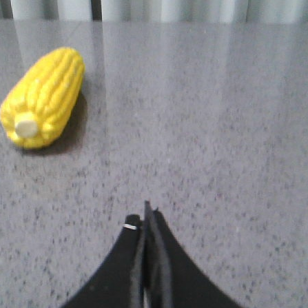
Operator: With a tolerance of 4 centimeters, is the gripper pointed at the corn located at x=44, y=99?
Robot: Nope
Operator: Along the tool's pointing axis, how far past the tip is the corn located at x=44, y=99 in cm?
Robot: To be level with the corn located at x=44, y=99, the gripper must still advance 14.7 centimeters.
